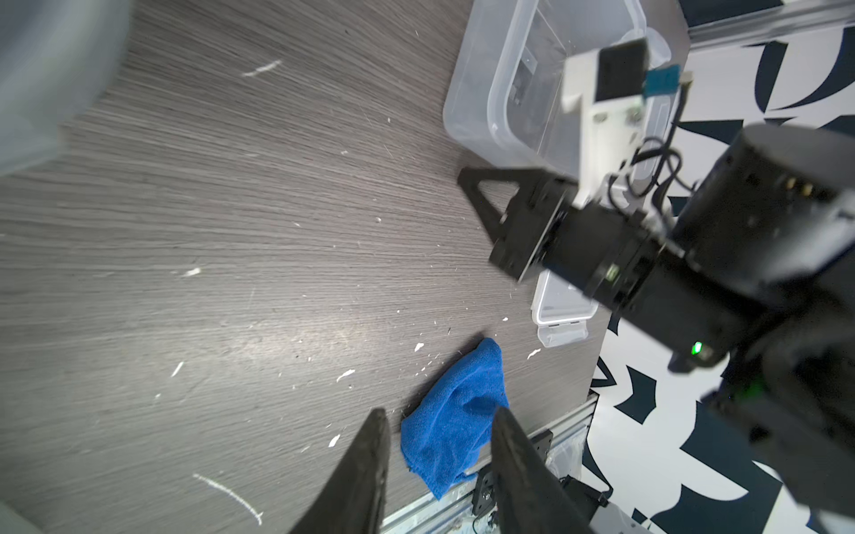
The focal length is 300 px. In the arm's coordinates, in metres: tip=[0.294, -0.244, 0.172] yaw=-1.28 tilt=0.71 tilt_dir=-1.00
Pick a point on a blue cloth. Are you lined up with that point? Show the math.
Blue cloth: pixel (446, 430)
Spot straight below the gripper: (292, 285)
Offset right in the picture ≈ 0.128 m
Offset up in the picture ≈ -0.182 m
Picture right, in the arm's axes = (cos(yaw), sin(yaw)) = (cos(-1.28), sin(-1.28)) = (0.287, -0.958)
Picture up, in the arm's axes = (-sin(yaw), cos(yaw)) = (0.958, 0.287)
Move = offset right × picture right + offset up × picture up = 0.128 × (0.287, -0.958) + (-0.182) × (0.958, 0.287) = (-0.138, -0.175) m
Goal = tip + move = (0.294, -0.244) + (-0.138, -0.175) = (0.156, -0.419) m
Distance to move = √((-0.138)² + (-0.175)²) = 0.223 m
Lined up (within 0.02 m)? 0.223 ≥ 0.02, so no
